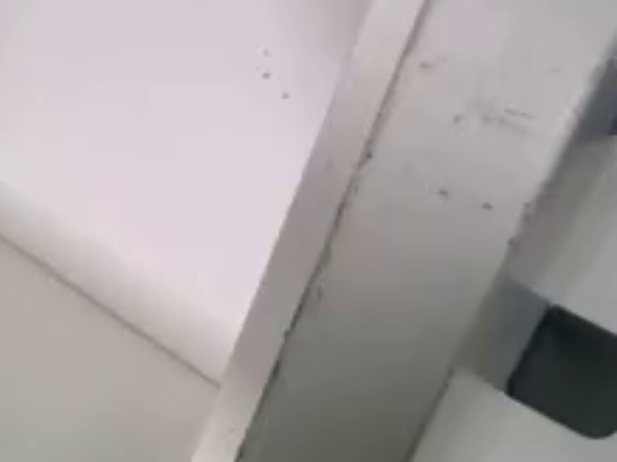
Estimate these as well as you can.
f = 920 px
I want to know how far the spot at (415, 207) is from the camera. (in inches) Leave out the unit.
4.3
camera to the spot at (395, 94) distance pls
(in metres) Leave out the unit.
0.106
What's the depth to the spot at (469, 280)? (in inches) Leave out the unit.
4.3
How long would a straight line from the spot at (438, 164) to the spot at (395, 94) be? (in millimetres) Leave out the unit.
9
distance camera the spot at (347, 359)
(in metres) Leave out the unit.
0.115
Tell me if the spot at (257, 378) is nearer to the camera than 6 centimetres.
Nope.
